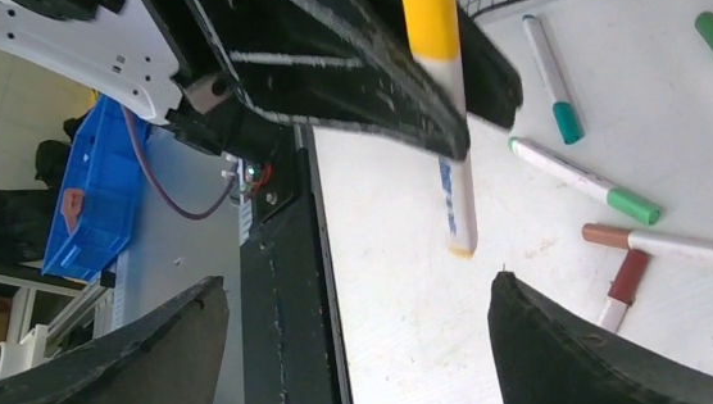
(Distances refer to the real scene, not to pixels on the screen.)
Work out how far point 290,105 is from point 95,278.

Estimated: 91.0 centimetres.

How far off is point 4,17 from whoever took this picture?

It's 45.7 centimetres away.

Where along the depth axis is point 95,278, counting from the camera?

Depth: 96.4 centimetres.

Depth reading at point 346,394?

47.0 centimetres.

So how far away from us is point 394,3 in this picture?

Its depth is about 14.7 centimetres.

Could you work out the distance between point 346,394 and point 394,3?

39.0 centimetres

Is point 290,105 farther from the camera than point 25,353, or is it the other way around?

Point 25,353 lies farther out.

